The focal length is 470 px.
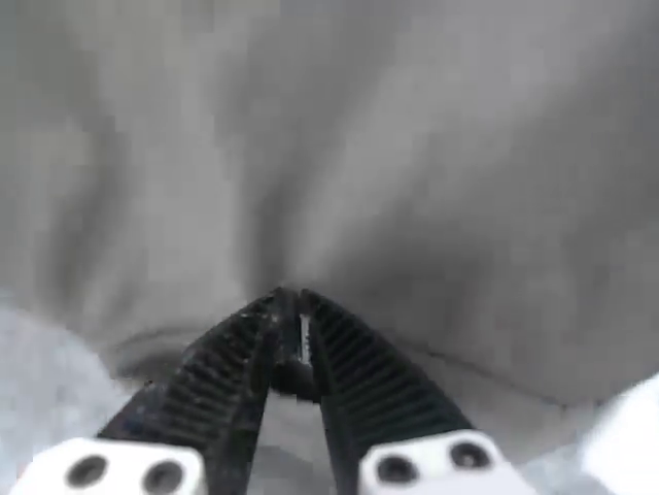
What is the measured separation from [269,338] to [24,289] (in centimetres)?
7.9

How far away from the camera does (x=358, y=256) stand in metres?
0.125

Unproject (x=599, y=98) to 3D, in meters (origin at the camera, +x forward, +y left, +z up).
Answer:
(0.101, -0.060, 0.031)

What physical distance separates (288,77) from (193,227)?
0.156ft

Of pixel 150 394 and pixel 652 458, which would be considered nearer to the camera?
pixel 150 394

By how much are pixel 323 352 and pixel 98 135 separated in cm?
7.8

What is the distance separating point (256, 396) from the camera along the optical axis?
0.338 ft

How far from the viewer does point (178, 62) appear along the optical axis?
4.28 inches

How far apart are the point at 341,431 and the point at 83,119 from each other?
3.77 inches

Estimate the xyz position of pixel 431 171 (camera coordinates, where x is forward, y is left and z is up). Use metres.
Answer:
(0.115, -0.027, 0.017)

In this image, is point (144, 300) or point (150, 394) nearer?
point (150, 394)

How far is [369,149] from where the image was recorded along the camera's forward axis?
11.4 cm

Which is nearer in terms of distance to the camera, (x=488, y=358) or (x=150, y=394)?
(x=150, y=394)

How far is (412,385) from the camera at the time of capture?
9.5cm

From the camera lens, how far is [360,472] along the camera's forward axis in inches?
2.96

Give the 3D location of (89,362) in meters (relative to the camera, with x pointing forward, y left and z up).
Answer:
(0.151, 0.076, -0.039)

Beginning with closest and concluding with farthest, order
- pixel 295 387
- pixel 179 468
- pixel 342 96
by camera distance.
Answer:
1. pixel 179 468
2. pixel 342 96
3. pixel 295 387

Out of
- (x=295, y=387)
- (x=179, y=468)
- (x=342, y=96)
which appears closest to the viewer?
(x=179, y=468)

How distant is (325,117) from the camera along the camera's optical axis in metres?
0.112

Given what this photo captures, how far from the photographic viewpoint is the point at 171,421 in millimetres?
85

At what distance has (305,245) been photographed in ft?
0.409

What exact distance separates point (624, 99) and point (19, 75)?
0.451 ft
